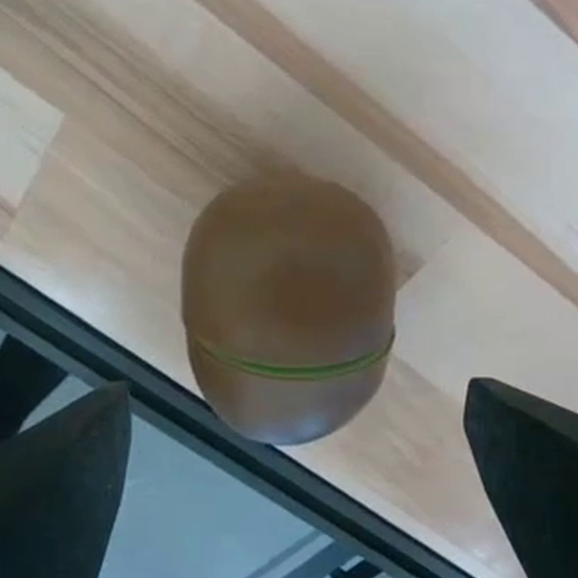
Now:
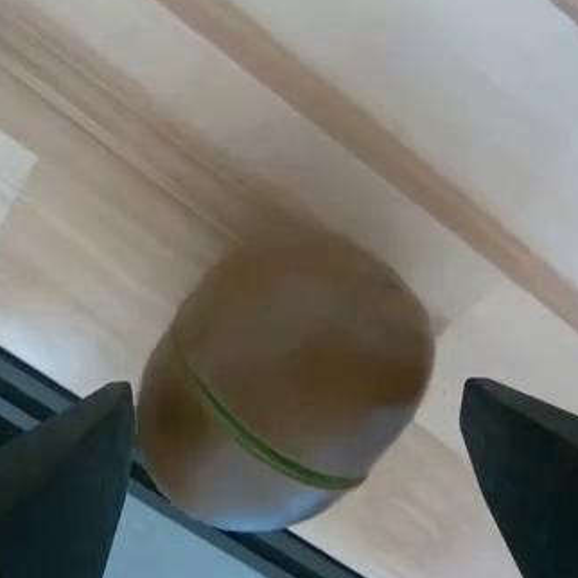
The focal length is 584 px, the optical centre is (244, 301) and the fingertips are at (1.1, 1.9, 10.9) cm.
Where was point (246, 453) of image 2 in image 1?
[261, 377]
